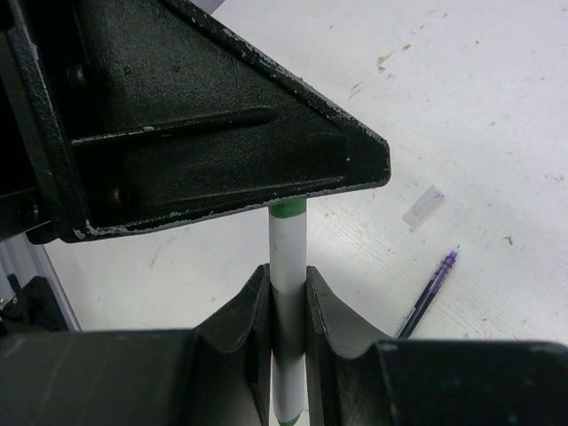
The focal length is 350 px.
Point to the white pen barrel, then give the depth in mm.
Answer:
(287, 240), 114 mm

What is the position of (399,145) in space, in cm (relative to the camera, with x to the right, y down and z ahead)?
(10.9, -7.4, 34.9)

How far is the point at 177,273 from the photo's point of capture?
1.260 ft

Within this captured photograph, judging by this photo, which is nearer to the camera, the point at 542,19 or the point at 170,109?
the point at 170,109

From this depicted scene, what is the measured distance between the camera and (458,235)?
300mm

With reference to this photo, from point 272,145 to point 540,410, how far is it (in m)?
0.075

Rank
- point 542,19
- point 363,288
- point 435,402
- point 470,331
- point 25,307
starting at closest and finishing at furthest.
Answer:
point 435,402, point 470,331, point 363,288, point 542,19, point 25,307

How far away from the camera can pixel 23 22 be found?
70mm

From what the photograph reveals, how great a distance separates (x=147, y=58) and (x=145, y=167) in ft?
0.086

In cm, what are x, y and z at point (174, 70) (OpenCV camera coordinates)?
(-2.8, -3.6, 8.4)

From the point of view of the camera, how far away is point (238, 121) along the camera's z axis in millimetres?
87

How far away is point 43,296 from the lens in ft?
1.384

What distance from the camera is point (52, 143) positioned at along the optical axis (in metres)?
0.076

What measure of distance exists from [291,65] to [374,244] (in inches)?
10.16

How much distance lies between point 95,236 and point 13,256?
52.1 centimetres

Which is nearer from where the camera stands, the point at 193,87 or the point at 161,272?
the point at 193,87

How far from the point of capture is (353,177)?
95 millimetres

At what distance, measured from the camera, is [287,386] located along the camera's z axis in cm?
12.7
